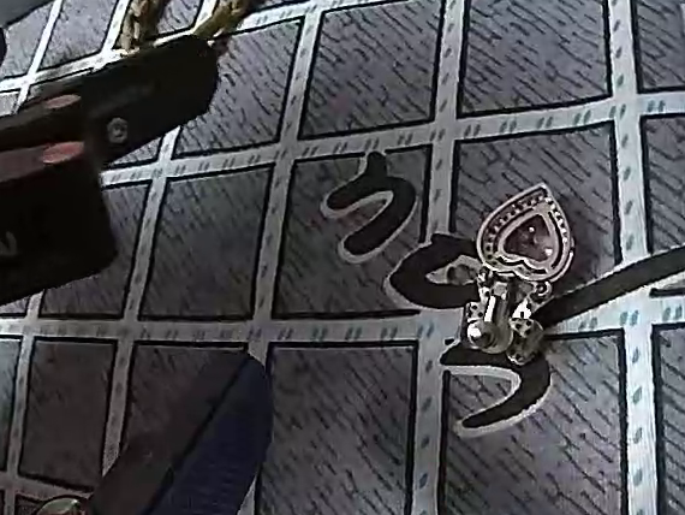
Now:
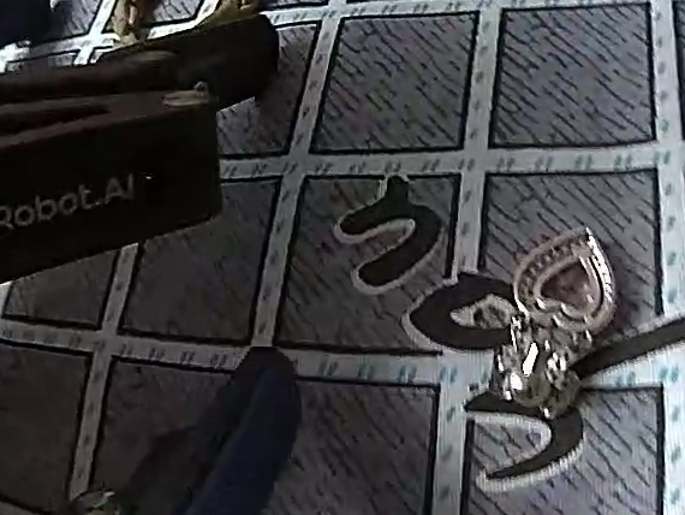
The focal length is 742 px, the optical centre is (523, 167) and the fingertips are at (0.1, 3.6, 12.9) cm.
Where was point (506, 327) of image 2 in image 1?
[474, 282]
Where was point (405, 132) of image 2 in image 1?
[382, 111]
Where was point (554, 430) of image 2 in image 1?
[523, 376]
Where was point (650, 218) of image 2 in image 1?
[608, 170]
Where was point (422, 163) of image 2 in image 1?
[397, 137]
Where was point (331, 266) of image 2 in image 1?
[319, 241]
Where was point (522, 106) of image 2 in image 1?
[487, 76]
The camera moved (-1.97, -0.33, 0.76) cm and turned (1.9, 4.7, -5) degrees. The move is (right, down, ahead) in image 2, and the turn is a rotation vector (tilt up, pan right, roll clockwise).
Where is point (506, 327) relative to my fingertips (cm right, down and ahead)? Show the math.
Match in image 1: (474, 282)
Lens distortion: small
Corrected for the turn = (474, 282) rotated by (-1.9, -4.7, 5) degrees = (401, 301)
Disparity in x = 401 - 506 = -105 px
Pixels from centre = 401 - 523 = -122 px
Depth = (focal length * move right - pixels from centre * move ahead) / disparity = (742 * (-1.97) - (-122) * 0.76) / (-105) = (-1461.74 - (-92.72)) / (-105) = -1369.02 / (-105) = 13.0 cm
Right of the camera = (x - centre x) * depth / focal length = (506 - 523) * 13.0 / 742 = -0.3 cm
Down from the camera = (y - centre y) * depth / focal length = (327 - 167) * 13.0 / 742 = 2.8 cm
From the fingertips = (right, down, depth) - fingertips = (-0.3, 2.8, 13.0) - (0.1, 3.6, 12.9) = (-0.4, -0.8, 0.1) cm
Would closing now pinch that exact spot? yes
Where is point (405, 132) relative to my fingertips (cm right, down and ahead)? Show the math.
Match in image 1: (382, 111)
Lens distortion: small
Corrected for the turn = (382, 111) rotated by (-1.9, -4.7, 5) degrees = (323, 120)
Disparity in x = 323 - 405 = -82 px
Pixels from centre = 323 - 523 = -200 px
Depth = (focal length * move right - pixels from centre * move ahead) / disparity = (742 * (-1.97) - (-200) * 0.76) / (-82) = (-1461.74 - (-152)) / (-82) = -1309.74 / (-82) = 16.0 cm
Right of the camera = (x - centre x) * depth / focal length = (405 - 523) * 16.0 / 742 = -2.5 cm
Down from the camera = (y - centre y) * depth / focal length = (132 - 167) * 16.0 / 742 = -0.8 cm
From the fingertips = (right, down, depth) - fingertips = (-2.5, -0.8, 16.0) - (0.1, 3.6, 12.9) = (-2.6, -4.4, 3.1) cm
Would closing now pinch that exact spot? no
